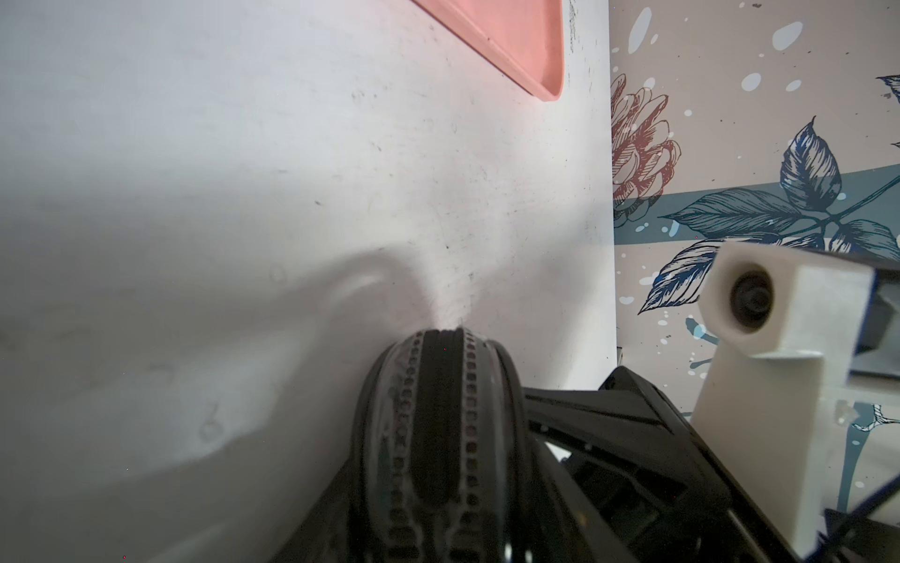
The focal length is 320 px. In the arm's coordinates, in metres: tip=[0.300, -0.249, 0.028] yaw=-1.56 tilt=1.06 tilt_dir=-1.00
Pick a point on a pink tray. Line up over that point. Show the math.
Pink tray: at (513, 30)
Where the gripper would land: (395, 435)
Gap right in the image ≈ 0.095 m
Gap up in the image ≈ 0.185 m
Image right, in the arm's axes = (cos(yaw), sin(yaw)) = (cos(-1.56), sin(-1.56)) = (0.011, -1.000)
Image up, in the arm's axes = (-sin(yaw), cos(yaw)) = (1.000, 0.011)
Move = gap right × image right + gap up × image up = 0.095 × (0.011, -1.000) + 0.185 × (1.000, 0.011) = (0.186, -0.093) m
Goal = tip + move = (0.300, -0.249) + (0.186, -0.093) = (0.486, -0.342) m
Length of the move = √(0.186² + (-0.093)²) = 0.208 m
Lined up already (within 0.02 m)? 0.208 ≥ 0.02, so no
